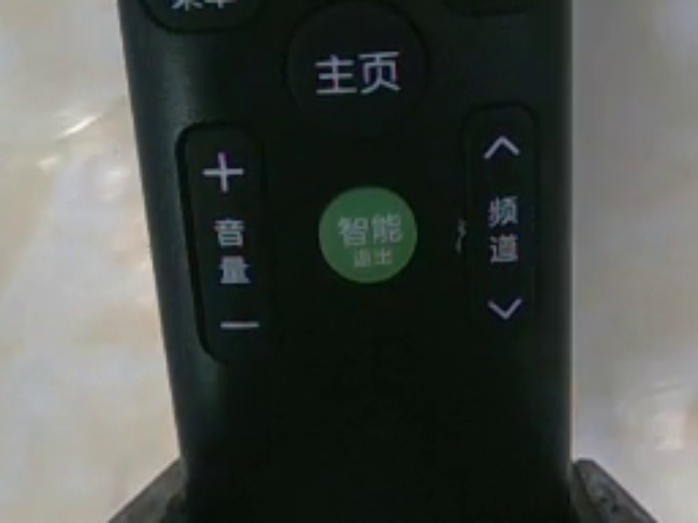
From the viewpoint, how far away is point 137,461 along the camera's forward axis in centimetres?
19.7

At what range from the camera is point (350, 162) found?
10.4 centimetres

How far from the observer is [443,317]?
109 mm

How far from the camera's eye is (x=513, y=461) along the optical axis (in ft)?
0.375

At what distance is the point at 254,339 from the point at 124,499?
101 mm

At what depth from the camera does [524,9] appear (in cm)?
10.2

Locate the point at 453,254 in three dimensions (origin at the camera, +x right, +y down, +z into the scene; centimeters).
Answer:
(1.0, -0.1, 10.7)

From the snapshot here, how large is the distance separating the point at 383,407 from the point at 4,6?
0.098m

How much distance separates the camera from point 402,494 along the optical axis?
115 mm

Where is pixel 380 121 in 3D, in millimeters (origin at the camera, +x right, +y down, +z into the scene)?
(3, -12, 103)

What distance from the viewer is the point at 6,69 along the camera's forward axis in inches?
7.08

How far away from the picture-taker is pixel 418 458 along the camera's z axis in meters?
0.114

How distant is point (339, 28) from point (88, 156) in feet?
0.291

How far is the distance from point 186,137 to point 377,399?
3.0 centimetres

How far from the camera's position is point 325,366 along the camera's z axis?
4.36 inches

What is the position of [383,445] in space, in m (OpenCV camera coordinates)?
(0.003, 0.018, 0.113)

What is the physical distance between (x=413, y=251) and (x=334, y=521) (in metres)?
0.029
